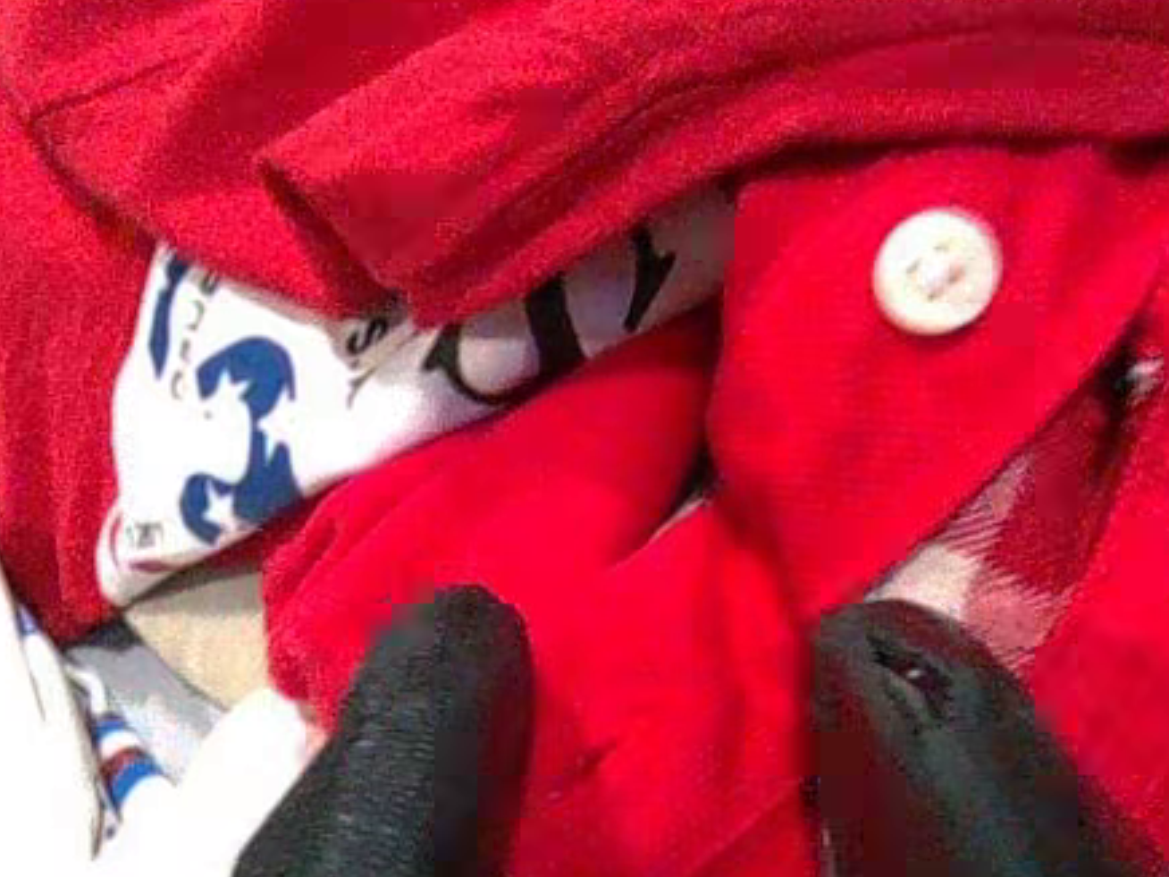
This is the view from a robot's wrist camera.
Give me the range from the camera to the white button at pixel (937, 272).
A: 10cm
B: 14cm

A

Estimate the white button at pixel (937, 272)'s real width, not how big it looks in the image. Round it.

1cm

